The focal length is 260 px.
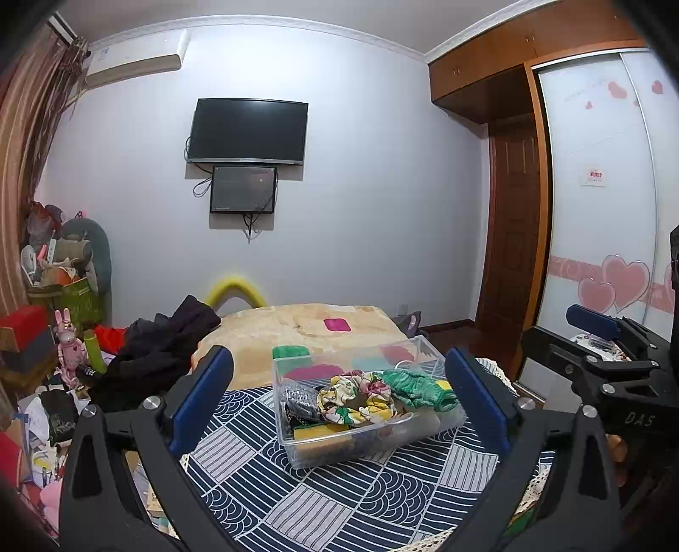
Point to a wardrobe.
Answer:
(602, 190)

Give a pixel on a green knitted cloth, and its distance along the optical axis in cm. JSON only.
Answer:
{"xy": [421, 389], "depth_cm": 28.5}

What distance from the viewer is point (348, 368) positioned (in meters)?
0.41

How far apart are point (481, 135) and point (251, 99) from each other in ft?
6.93

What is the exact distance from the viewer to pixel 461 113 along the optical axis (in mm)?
1888

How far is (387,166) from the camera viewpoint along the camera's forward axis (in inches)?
70.31

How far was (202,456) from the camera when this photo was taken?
0.25 m

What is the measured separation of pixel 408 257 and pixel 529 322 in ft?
3.50

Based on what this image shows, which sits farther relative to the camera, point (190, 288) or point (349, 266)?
point (349, 266)

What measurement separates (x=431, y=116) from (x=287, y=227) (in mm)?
1539

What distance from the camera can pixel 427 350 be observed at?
410 mm

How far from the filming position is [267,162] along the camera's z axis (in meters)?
1.44

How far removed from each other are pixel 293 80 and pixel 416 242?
5.050ft

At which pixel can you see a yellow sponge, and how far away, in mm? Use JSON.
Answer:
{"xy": [318, 431], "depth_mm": 262}

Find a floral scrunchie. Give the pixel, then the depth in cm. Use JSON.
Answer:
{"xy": [356, 395], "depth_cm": 29.3}

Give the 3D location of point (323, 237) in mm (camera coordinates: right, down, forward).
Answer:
(-113, -243, 1736)

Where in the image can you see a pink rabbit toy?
[70,347]

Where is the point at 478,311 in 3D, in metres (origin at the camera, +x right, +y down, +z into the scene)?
(1.345, 0.367, 2.288)

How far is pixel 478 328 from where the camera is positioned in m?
2.27

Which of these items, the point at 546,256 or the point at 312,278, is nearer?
the point at 546,256

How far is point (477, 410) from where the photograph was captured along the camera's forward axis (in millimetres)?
82

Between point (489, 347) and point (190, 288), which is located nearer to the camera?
point (190, 288)

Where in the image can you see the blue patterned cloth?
[360, 502]
